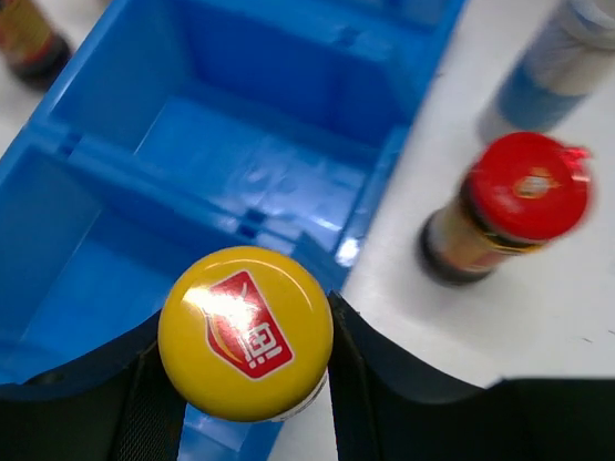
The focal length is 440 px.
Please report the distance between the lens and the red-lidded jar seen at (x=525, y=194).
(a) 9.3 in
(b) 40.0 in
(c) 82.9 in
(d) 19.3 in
a

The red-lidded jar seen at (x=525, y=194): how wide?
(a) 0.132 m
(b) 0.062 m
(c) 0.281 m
b

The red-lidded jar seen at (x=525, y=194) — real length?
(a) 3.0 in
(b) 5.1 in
b

